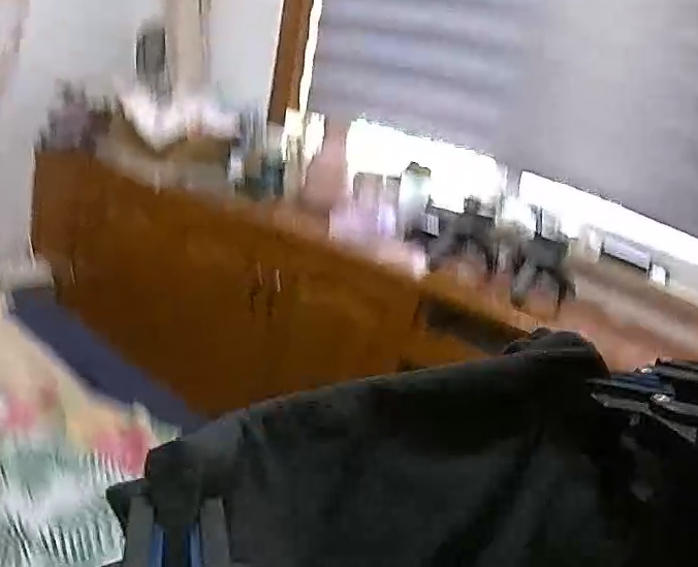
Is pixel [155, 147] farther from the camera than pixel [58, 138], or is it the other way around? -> pixel [58, 138]
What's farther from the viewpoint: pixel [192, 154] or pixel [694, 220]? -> pixel [192, 154]
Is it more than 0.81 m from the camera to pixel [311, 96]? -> yes
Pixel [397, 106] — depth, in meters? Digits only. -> 1.85
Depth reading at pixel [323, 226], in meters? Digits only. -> 1.58
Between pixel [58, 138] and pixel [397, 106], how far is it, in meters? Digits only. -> 1.16
